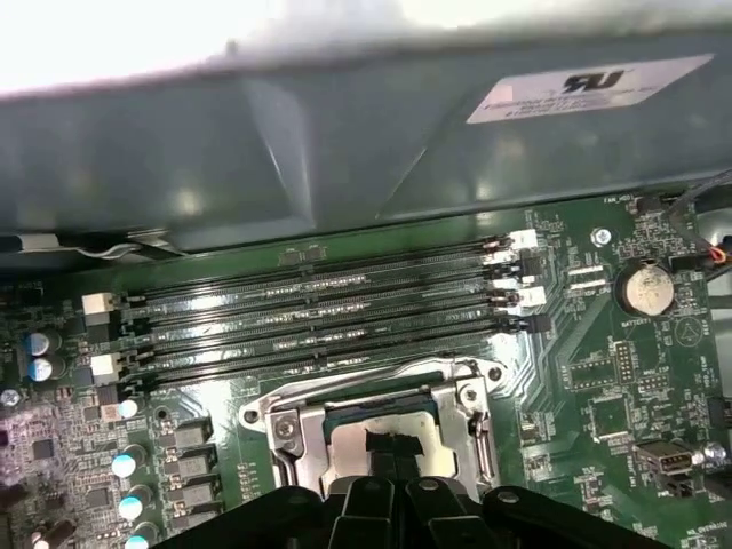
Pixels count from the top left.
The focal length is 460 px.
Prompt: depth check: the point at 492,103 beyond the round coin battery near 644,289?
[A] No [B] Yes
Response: [A]

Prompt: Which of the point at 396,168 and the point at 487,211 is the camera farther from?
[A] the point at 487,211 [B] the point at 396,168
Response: [A]

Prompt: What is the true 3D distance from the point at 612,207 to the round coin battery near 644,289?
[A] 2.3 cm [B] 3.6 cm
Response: [B]

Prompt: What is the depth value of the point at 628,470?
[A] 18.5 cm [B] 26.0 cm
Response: [A]

